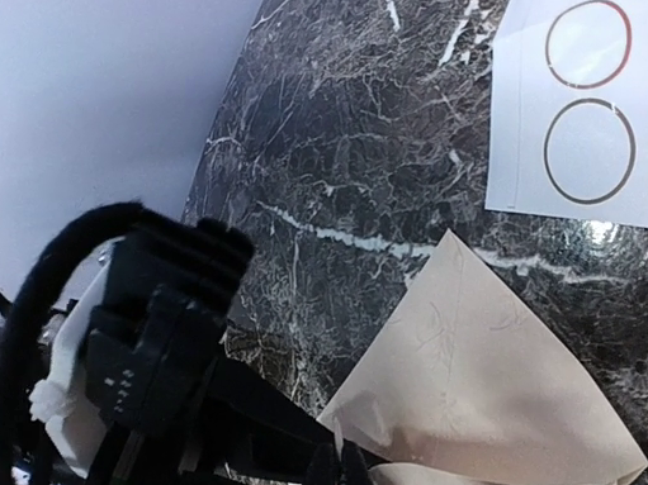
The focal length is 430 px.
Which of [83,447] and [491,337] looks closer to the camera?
[83,447]

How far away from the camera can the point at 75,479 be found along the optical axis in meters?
0.120

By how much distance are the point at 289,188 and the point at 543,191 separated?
19.2cm

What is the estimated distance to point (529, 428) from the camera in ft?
0.368

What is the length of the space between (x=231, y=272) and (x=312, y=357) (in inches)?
6.20

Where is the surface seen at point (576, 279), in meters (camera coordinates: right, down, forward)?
(0.075, 0.011, 0.114)

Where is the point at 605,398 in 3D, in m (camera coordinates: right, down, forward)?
(0.077, 0.043, 0.096)

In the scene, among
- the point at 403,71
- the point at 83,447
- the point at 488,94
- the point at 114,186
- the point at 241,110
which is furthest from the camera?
the point at 114,186

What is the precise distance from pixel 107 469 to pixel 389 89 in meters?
0.212

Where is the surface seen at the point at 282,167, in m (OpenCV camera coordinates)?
(-0.031, -0.055, 0.316)

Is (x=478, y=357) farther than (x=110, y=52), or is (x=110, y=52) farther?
(x=110, y=52)

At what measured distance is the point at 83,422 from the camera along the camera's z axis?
0.339 feet

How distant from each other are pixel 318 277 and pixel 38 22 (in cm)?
53.1

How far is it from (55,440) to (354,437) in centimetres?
12.3

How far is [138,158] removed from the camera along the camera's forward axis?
1.859 feet

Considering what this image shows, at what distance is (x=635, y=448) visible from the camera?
3.30 inches

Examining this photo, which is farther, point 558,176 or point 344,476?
point 558,176

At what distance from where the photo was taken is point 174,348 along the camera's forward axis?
2.58 inches

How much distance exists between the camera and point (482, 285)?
14.3 cm

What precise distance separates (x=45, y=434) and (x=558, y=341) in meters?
0.171

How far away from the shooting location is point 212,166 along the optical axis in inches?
19.40

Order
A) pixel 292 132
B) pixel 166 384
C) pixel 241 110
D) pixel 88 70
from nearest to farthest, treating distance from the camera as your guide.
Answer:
1. pixel 166 384
2. pixel 292 132
3. pixel 241 110
4. pixel 88 70

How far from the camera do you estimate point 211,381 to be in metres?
0.137
